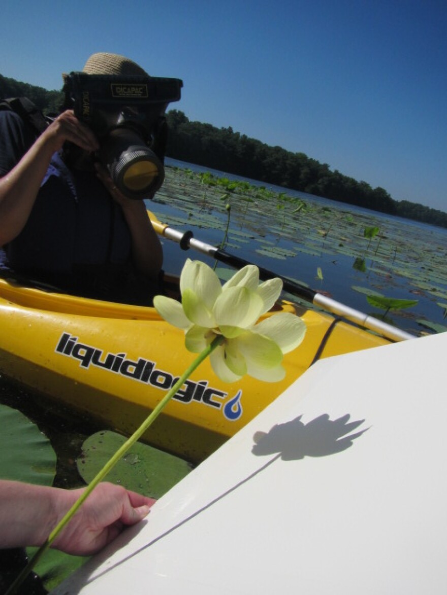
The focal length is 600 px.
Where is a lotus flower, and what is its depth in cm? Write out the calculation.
Position in the image: (233, 322)
Endpoints: (180, 287), (286, 353)
Size in the image = sqrt((286 - 180)**2 + (353 - 287)**2) = 125 px
Actual size ~ 13.0 cm
Distance = focal length * actual size / size in the image = 600 * 13.0 / 125 = 62.4 cm
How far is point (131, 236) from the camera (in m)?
1.663
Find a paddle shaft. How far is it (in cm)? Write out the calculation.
Position in the image: (287, 284)
Endpoints: (151, 222), (414, 338)
Size in the image = sqrt((414 - 151)**2 + (338 - 222)**2) = 287 px
Actual size ~ 79.3 cm
Distance = focal length * actual size / size in the image = 600 * 79.3 / 287 = 165.8 cm
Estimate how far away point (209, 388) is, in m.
1.237
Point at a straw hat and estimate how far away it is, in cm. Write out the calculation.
Position in the image: (112, 65)
Endpoints: (85, 62), (145, 70)
Size in the image = sqrt((145 - 85)**2 + (70 - 62)**2) = 61 px
Actual size ~ 13.9 cm
Distance = focal length * actual size / size in the image = 600 * 13.9 / 61 = 136.7 cm
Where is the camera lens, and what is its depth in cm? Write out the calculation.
Position in the image: (131, 164)
Endpoints: (110, 132), (152, 194)
Size in the image = sqrt((152 - 110)**2 + (194 - 132)**2) = 75 px
Actual size ~ 15.3 cm
Distance = focal length * actual size / size in the image = 600 * 15.3 / 75 = 122.4 cm
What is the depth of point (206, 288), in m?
0.621
